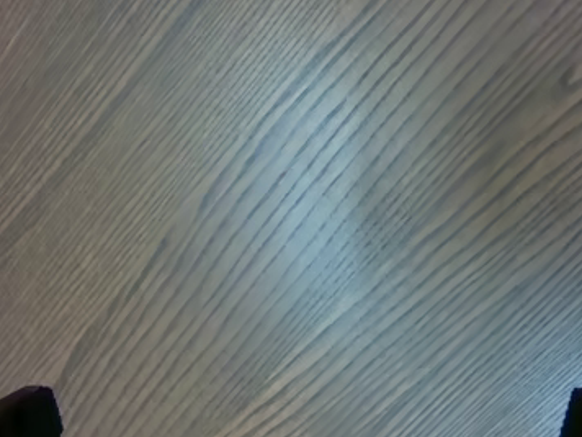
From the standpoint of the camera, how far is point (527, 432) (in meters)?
0.335

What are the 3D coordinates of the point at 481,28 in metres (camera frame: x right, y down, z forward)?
(0.112, -0.111, 0.308)

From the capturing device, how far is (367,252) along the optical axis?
1.116 feet

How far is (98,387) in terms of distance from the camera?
15.59 inches

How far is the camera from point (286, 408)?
14.45 inches

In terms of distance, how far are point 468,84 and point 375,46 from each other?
6.0 centimetres

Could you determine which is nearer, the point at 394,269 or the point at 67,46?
the point at 394,269

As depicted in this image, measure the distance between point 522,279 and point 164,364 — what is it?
25.0 centimetres

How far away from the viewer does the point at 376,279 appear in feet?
1.119

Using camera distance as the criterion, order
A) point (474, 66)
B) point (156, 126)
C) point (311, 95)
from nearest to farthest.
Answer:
point (474, 66), point (311, 95), point (156, 126)

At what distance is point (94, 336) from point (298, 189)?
7.43 inches

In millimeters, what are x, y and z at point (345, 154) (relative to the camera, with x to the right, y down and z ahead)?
(35, -40, 334)

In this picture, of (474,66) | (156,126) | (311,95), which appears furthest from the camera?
(156,126)

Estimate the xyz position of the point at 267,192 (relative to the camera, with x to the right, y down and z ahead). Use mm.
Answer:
(-15, -17, 348)

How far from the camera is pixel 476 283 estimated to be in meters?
0.328

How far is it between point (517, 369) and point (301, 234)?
16.1 cm

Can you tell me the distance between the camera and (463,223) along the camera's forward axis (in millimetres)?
325

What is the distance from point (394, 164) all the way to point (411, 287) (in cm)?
7.9

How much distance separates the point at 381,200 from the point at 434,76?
0.266 ft

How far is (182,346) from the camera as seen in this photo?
377 millimetres

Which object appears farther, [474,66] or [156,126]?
[156,126]

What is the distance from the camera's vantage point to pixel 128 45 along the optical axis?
0.354 metres

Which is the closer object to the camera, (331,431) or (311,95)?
(311,95)
